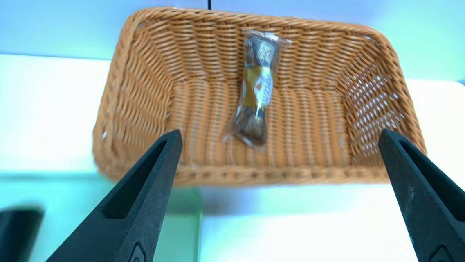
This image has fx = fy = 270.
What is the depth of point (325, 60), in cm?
33.3
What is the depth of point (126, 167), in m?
0.209
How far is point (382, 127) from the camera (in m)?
0.286
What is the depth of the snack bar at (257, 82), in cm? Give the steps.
True span ≈ 12.8 cm
Edges: (243, 142), (269, 32)
Apparent span = √((269 - 243)² + (142 - 32)²) = 113 px
Distance from the camera = focal length × true span / apparent span = 270 × 12.8 / 113 = 30.6 cm
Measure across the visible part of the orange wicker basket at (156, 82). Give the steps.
True span ≈ 29.1 cm
Edges: (103, 92), (414, 112)
Apparent span = √((414 - 103)² + (112 - 92)²) = 312 px
